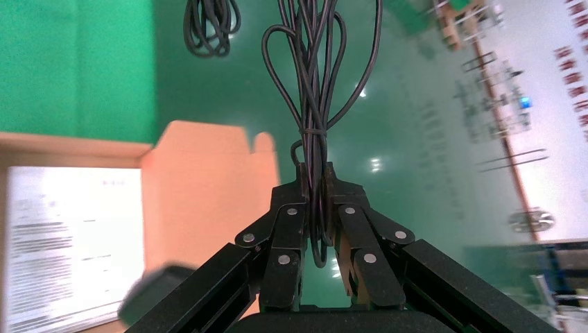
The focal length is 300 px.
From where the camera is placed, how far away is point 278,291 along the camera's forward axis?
0.257 ft

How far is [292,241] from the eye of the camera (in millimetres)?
99

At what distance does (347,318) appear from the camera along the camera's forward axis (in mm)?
67

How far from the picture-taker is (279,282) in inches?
3.19

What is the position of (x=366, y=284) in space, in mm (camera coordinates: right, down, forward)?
(19, 30, 79)

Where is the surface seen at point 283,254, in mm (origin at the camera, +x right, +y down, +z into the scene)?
(-4, 26, 92)

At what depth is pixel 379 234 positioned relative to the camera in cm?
10.2

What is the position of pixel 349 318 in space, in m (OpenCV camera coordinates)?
(0.012, 0.033, 0.067)

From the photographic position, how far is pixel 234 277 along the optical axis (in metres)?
0.09

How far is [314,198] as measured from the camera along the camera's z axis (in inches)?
5.48

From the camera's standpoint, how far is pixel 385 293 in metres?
0.08

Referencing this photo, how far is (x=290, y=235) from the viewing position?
102mm
